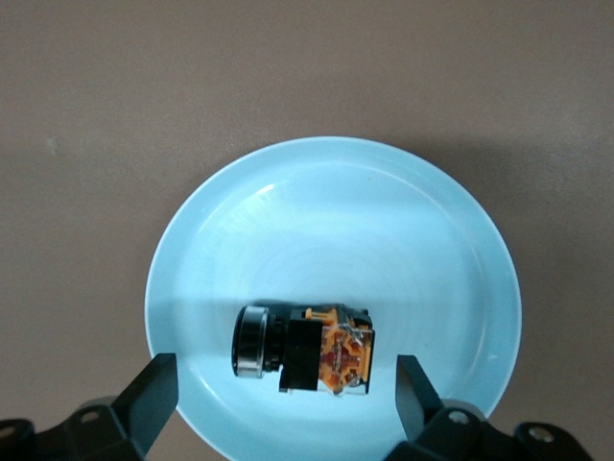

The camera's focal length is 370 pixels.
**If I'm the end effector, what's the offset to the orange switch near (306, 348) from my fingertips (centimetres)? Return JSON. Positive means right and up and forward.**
{"right_cm": 0.8, "up_cm": 0.7, "forward_cm": 1.1}

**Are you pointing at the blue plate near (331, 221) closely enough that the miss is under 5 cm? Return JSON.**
{"answer": false}

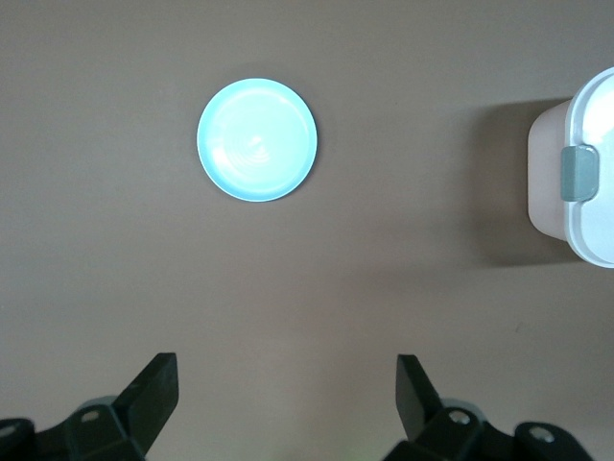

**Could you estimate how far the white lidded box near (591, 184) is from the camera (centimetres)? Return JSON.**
{"answer_cm": 43.2}

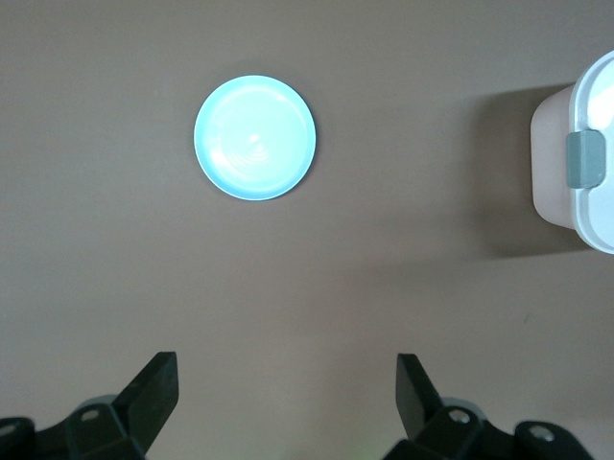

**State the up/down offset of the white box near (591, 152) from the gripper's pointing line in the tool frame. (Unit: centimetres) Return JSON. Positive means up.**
{"up_cm": 13.2}

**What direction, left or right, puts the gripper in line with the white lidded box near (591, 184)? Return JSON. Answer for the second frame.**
{"answer": "right"}

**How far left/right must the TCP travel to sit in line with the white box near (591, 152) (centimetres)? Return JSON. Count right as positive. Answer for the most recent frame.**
{"right_cm": 32.9}

